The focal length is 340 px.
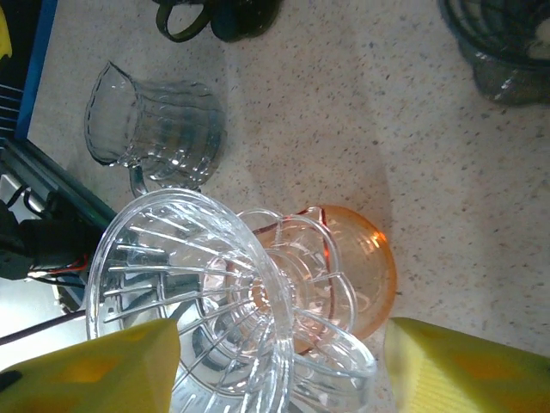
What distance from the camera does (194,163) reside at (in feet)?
0.98

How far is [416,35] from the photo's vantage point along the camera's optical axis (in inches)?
9.29

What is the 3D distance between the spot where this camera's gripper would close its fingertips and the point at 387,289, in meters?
0.17

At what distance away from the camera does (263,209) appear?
0.980 feet

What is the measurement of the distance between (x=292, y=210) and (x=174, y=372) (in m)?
0.20

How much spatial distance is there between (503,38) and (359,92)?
9.3 cm

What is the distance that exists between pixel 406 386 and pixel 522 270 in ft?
0.56

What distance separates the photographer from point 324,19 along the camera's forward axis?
0.27m

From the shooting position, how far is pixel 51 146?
0.52 metres

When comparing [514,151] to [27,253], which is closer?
[514,151]

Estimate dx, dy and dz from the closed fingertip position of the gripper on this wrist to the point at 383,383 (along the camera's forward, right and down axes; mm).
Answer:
(150, 77, 91)

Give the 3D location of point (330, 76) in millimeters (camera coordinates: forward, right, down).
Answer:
(270, 44, -108)

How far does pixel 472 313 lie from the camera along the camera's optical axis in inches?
8.44

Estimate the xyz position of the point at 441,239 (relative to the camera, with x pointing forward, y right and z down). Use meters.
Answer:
(0.225, 0.111, 0.020)

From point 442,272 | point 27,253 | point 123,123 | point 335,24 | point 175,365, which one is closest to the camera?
point 175,365

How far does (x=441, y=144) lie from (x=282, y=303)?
0.585 feet

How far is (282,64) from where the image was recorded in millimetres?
295

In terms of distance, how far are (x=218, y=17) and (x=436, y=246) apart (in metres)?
0.27

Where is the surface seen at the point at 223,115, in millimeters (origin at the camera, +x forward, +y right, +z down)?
(306, -48, -86)

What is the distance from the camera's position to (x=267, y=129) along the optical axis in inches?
11.88

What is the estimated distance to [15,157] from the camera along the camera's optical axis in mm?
586

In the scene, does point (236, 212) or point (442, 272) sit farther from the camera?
point (236, 212)

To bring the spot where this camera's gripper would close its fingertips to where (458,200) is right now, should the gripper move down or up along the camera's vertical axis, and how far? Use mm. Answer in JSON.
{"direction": "up", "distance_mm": 41}

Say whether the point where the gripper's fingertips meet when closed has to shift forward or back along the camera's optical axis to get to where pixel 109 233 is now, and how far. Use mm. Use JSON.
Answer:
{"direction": "forward", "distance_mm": 54}

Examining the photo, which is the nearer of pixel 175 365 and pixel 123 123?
pixel 175 365

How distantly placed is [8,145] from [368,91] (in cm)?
65.8

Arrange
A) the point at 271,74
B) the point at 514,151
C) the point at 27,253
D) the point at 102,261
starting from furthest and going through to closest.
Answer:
the point at 27,253 → the point at 271,74 → the point at 514,151 → the point at 102,261
